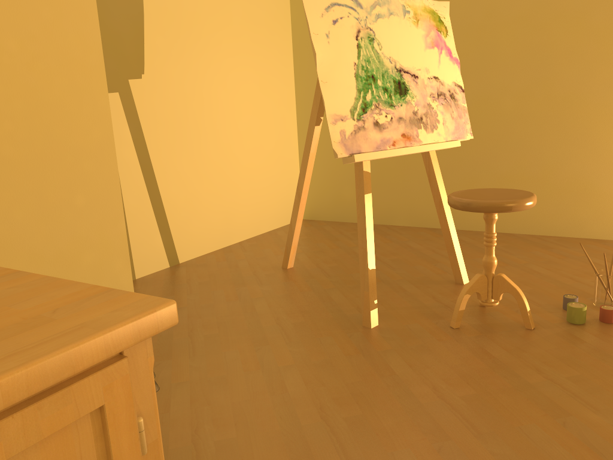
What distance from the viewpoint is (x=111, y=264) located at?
136 centimetres

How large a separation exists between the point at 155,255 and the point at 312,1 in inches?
73.8

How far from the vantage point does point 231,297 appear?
276 cm

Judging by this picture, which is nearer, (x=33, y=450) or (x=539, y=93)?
(x=33, y=450)

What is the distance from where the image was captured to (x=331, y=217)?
4.57m

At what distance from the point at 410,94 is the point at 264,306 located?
1.23m

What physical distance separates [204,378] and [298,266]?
1.42 metres

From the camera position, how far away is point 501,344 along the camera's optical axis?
6.75 ft

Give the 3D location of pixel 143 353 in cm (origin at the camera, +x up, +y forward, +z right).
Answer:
(-14, 58, -18)

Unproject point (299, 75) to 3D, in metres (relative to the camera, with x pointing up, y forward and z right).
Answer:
(1.29, 4.44, -0.06)

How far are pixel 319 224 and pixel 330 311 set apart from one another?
203 cm

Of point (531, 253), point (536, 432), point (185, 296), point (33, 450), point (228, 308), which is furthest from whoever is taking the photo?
point (531, 253)

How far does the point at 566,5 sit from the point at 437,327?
7.78 feet

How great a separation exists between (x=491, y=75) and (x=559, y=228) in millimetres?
1144

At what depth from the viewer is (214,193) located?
3.73m

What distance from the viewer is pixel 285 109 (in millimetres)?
4394

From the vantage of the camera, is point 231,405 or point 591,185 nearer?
point 231,405

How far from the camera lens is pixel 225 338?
7.41 ft

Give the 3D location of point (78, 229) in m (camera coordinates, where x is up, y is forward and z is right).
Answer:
(0.00, 1.27, -0.55)

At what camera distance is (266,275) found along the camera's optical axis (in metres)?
3.12

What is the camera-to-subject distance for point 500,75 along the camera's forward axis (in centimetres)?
361

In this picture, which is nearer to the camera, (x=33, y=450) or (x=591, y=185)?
(x=33, y=450)

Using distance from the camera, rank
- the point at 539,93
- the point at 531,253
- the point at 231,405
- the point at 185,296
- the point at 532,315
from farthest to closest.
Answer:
the point at 539,93
the point at 531,253
the point at 185,296
the point at 532,315
the point at 231,405
